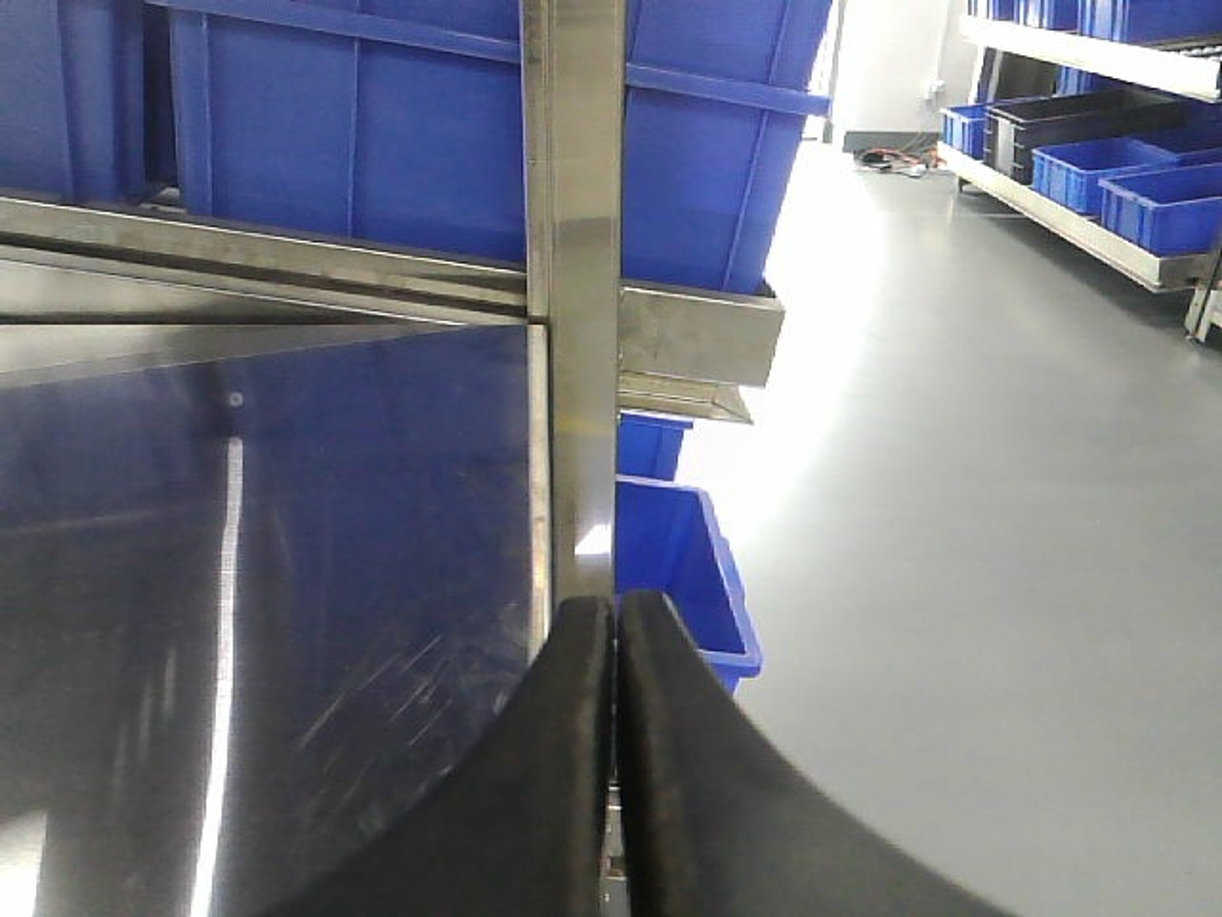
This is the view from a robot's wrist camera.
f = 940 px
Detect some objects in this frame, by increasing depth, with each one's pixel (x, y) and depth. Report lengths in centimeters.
1. blue plastic bin: [71, 71], 66.2 cm
2. metal shelving rack: [602, 344], 66.2 cm
3. blue plastic bin: [398, 123], 68.7 cm
4. blue plastic bin: [669, 537], 136.7 cm
5. blue plastic bin: [1167, 213], 273.0 cm
6. blue plastic bin: [1123, 155], 323.8 cm

